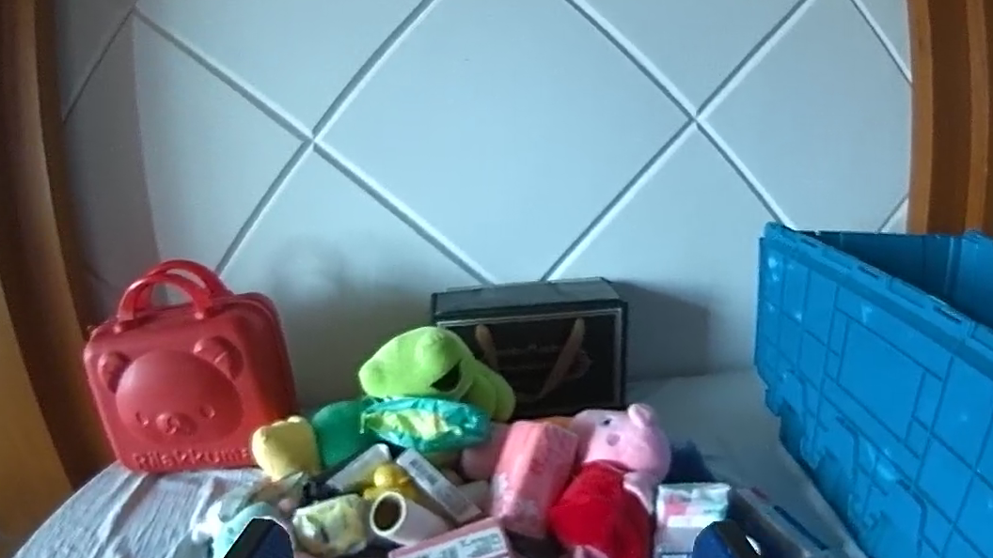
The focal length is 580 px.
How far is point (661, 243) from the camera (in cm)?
91.0
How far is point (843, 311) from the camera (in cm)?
49.8
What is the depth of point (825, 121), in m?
0.832
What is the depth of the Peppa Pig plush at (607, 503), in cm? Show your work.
Real size ≈ 9.4 cm
Edges: (561, 494), (652, 513)
Apparent size = √((652 − 561)² + (513 − 494)²) = 93 px
Depth = focal length × real size ÷ apparent size = 580 × 9.4 ÷ 93 = 58.6 cm
